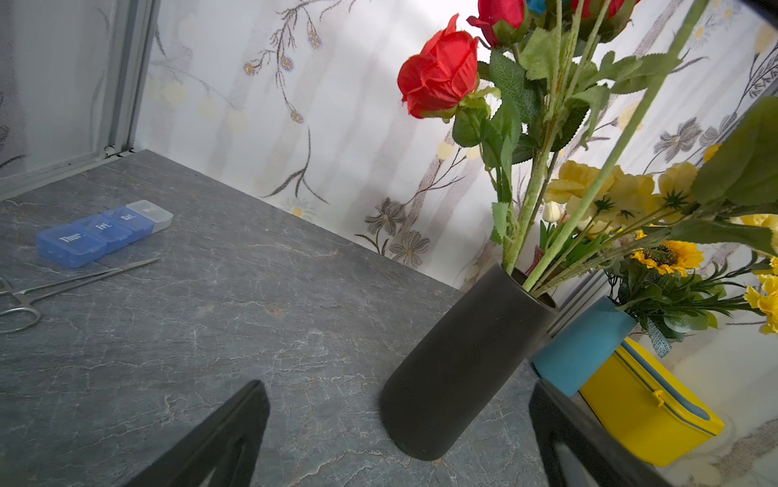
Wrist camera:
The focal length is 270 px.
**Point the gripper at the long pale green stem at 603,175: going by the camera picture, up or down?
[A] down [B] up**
[B] up

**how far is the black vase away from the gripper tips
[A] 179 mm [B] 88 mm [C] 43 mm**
[A] 179 mm

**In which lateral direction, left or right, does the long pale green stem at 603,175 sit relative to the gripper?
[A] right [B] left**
[A] right

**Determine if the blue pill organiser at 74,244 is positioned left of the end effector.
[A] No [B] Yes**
[B] Yes

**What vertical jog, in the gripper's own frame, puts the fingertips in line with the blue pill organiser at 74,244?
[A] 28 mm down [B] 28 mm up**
[A] 28 mm down

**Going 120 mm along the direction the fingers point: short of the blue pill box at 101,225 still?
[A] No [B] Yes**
[B] Yes

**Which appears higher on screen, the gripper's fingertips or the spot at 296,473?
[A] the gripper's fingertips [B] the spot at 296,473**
[A] the gripper's fingertips

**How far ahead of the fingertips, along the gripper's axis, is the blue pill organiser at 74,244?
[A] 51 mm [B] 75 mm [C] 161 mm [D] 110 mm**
[C] 161 mm

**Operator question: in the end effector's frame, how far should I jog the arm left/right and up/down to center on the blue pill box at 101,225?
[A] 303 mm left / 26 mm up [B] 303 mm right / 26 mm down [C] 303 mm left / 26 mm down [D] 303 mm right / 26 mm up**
[C] 303 mm left / 26 mm down

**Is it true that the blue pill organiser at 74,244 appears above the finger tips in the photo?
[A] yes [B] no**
[A] yes

